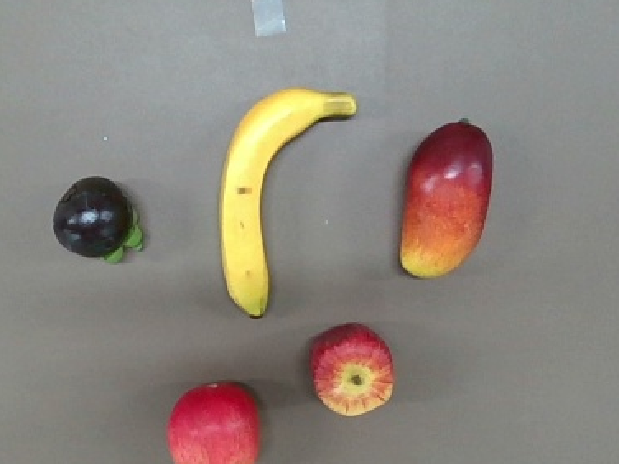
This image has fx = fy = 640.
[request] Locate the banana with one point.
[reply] x=251, y=191
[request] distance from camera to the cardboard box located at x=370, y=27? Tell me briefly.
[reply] The camera can't see the cardboard box from here.
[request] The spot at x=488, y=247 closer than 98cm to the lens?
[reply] yes
